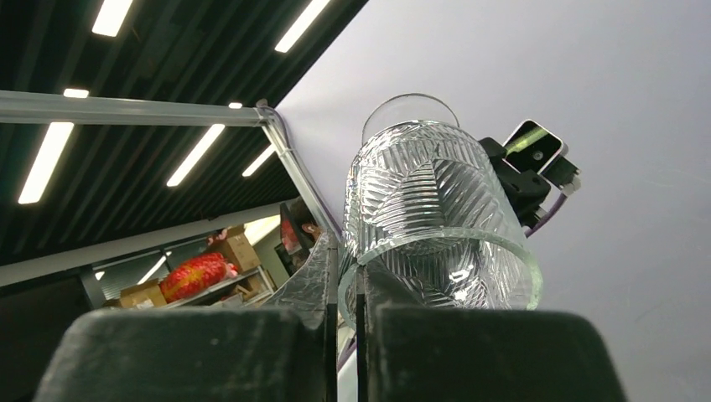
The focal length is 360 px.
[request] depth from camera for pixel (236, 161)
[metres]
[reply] 3.40 metres
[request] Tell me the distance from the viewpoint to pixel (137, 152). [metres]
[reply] 2.63 metres
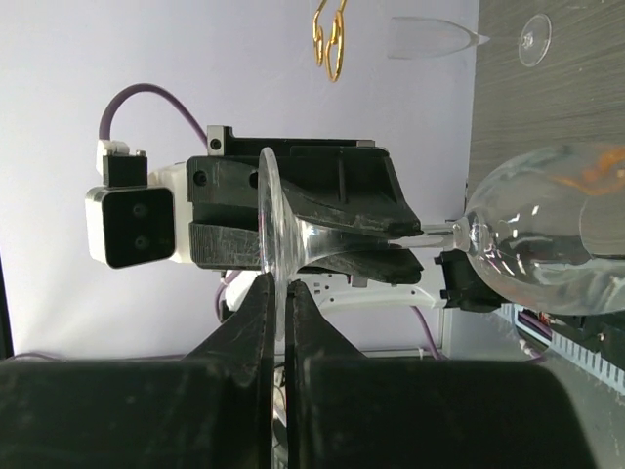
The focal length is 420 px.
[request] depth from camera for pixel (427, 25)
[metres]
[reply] 0.57 metres
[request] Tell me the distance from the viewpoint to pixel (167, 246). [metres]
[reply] 0.24 metres
